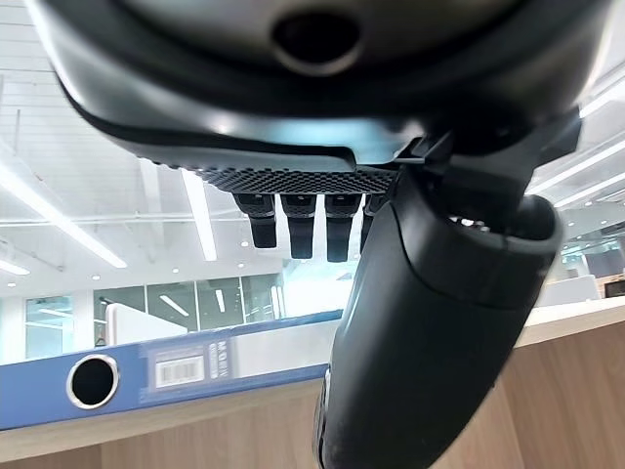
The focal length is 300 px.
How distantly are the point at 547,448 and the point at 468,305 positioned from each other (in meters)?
0.56

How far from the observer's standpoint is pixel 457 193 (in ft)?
0.20

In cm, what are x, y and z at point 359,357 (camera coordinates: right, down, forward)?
(0.8, 2.9, 7.7)

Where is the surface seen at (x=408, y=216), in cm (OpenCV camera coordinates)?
(1.7, -0.6, 6.3)

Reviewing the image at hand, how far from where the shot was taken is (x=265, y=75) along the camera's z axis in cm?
5.2

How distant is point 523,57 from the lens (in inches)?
1.84

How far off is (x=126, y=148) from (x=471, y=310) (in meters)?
0.08

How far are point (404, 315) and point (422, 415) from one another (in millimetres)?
30

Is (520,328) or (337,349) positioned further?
(337,349)

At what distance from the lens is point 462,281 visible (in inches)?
2.39

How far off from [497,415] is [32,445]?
567mm

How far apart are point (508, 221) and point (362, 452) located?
0.235 ft

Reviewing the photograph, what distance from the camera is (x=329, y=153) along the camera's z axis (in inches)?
2.58

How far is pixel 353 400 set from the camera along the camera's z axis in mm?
80

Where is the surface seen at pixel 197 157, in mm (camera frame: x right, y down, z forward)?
(-30, -20, 68)

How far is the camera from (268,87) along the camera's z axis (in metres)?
0.05

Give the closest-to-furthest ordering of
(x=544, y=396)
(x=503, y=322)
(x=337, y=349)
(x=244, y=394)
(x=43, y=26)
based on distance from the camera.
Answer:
(x=43, y=26) < (x=503, y=322) < (x=337, y=349) < (x=244, y=394) < (x=544, y=396)

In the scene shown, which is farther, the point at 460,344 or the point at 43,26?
the point at 460,344

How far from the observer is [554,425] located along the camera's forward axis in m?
0.43

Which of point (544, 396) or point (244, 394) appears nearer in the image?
point (244, 394)

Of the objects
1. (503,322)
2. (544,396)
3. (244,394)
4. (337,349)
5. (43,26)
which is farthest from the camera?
(544,396)

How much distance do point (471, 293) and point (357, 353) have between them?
0.03 meters

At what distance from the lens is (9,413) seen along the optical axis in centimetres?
14.9
